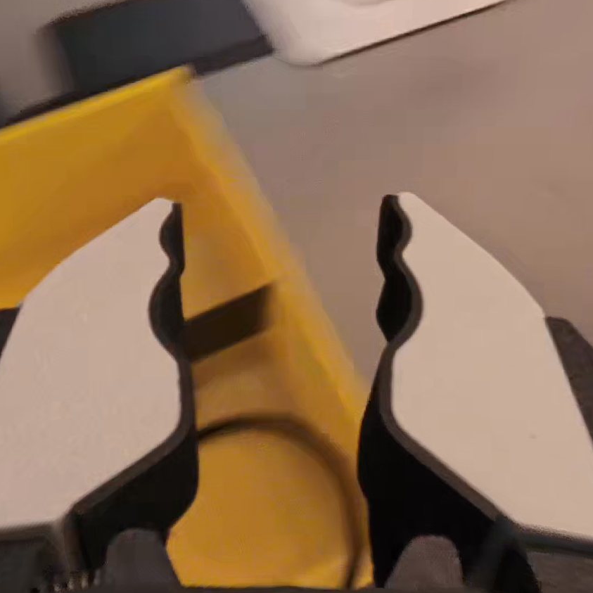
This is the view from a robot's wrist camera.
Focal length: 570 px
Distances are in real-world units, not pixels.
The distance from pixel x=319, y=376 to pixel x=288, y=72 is 11in.
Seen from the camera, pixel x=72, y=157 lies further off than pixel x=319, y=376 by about 2in.
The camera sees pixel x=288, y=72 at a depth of 18in.
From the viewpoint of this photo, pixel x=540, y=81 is 18in away.
